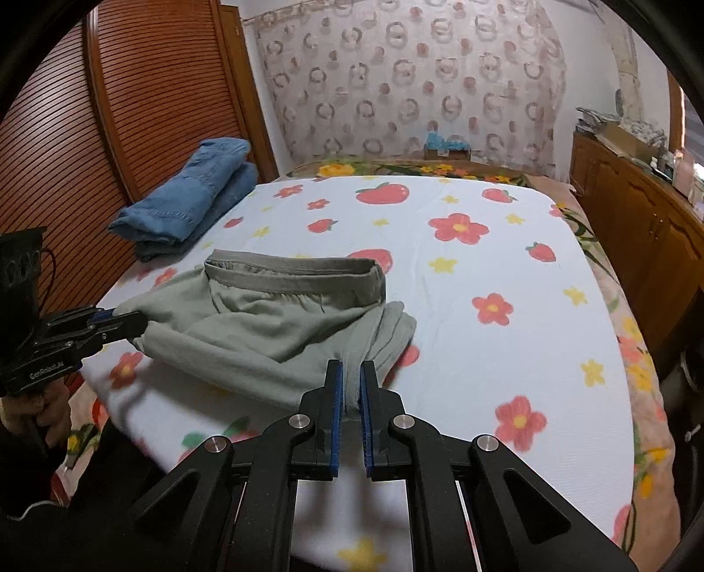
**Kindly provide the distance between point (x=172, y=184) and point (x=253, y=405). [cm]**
40.0 centimeters

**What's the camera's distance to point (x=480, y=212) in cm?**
31.4 centimeters

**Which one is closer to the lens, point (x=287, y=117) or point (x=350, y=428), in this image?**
point (x=350, y=428)

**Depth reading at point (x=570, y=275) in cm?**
20.7 centimeters

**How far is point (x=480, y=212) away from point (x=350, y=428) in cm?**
30.3 centimeters

